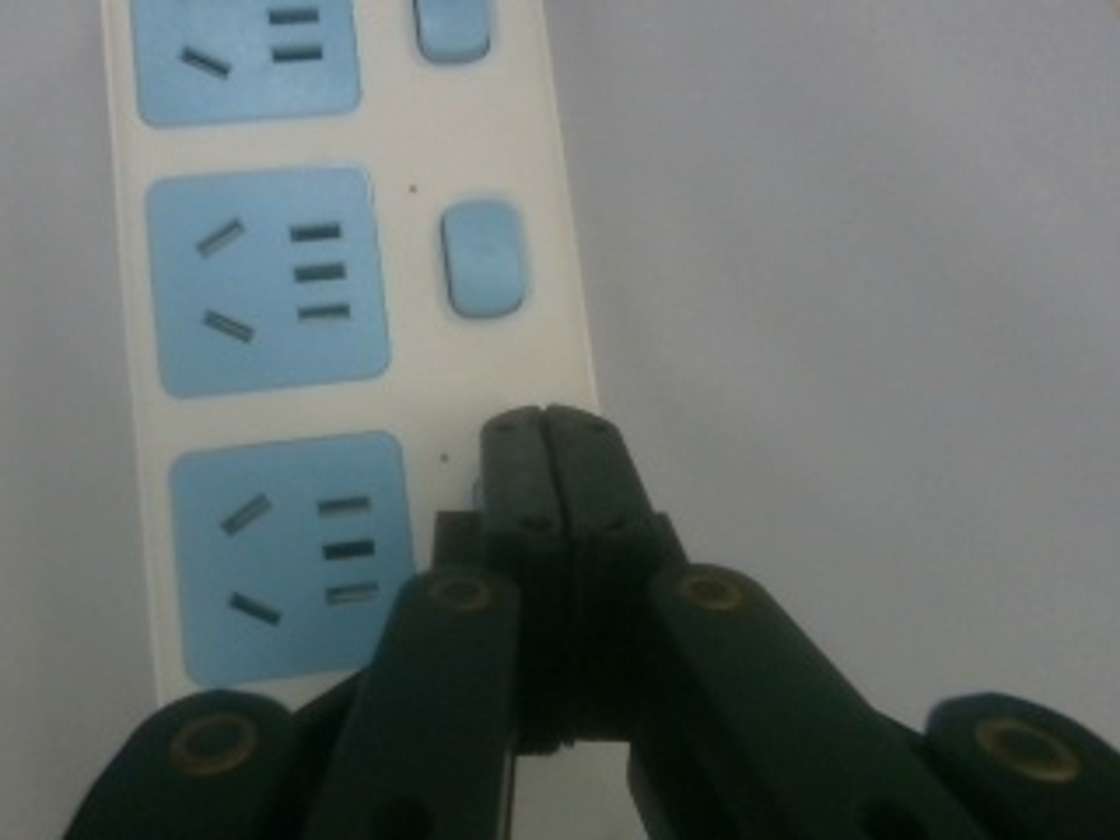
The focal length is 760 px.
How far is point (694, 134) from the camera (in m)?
0.156
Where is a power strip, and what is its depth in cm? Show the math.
Pixel: (348, 257)
Endpoints: (131, 357), (584, 319)
Apparent size = sqrt((584 - 131)^2 + (357 - 319)^2) = 455 px
Real size: about 6.9 cm
Distance = focal length * real size / apparent size = 760 * 6.9 / 455 = 11.5 cm
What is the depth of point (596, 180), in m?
0.153
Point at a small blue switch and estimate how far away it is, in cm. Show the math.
Pixel: (484, 253)
Endpoints: (479, 200), (491, 315)
Apparent size = sqrt((491 - 479)^2 + (315 - 200)^2) = 116 px
Real size: about 1.8 cm
Distance = focal length * real size / apparent size = 760 * 1.8 / 116 = 11.8 cm
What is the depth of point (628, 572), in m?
0.076
